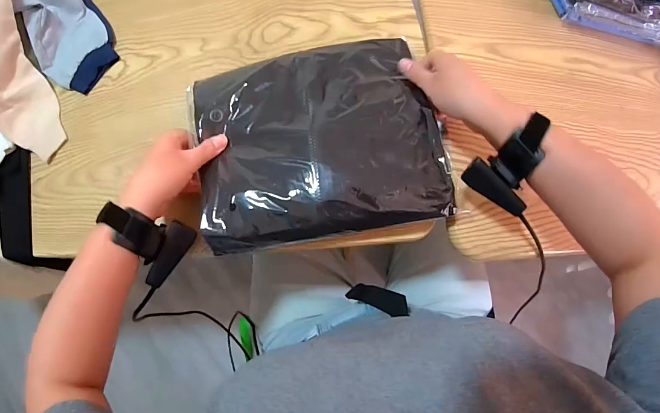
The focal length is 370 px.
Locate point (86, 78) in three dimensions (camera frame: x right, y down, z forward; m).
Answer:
(-0.356, -0.188, 0.436)

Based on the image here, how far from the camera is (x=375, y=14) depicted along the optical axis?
17.82 inches

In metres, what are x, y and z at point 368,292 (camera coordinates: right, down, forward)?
(0.055, 0.120, 0.510)

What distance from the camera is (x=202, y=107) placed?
0.390 meters

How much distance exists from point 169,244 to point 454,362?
26.7cm

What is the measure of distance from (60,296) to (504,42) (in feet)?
1.921

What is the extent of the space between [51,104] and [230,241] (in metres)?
0.380

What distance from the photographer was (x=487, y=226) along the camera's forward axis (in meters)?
0.383

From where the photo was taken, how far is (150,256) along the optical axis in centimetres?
33.3

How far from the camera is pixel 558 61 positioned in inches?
16.72

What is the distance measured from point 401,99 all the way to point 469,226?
0.502ft

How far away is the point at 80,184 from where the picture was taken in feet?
1.362

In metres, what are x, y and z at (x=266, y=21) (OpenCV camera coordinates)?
(-0.083, -0.250, 0.455)

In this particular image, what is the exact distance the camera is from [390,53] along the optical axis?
1.303 ft

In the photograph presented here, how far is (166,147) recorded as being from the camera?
0.344 meters

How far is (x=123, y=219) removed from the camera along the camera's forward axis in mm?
292

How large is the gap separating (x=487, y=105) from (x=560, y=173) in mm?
87

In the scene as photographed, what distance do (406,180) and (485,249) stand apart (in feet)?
0.411
